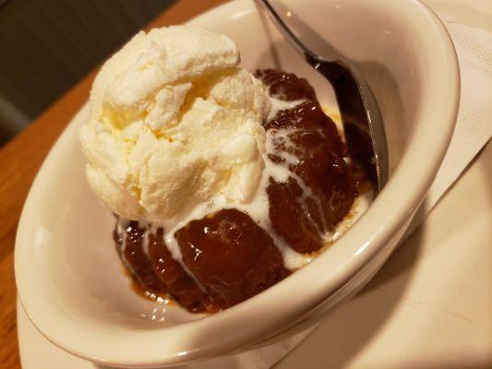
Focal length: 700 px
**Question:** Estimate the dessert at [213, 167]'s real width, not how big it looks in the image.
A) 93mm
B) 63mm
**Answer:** A) 93mm

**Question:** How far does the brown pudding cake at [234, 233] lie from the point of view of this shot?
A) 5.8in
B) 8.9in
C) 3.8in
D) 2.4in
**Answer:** B) 8.9in

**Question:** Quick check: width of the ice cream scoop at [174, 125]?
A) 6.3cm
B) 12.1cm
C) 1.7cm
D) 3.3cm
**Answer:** A) 6.3cm

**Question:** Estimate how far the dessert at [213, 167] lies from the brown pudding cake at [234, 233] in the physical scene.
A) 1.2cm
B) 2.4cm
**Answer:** B) 2.4cm

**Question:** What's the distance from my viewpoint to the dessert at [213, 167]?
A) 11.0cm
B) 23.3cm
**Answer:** B) 23.3cm

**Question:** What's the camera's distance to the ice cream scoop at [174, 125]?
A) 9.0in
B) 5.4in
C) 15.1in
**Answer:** A) 9.0in

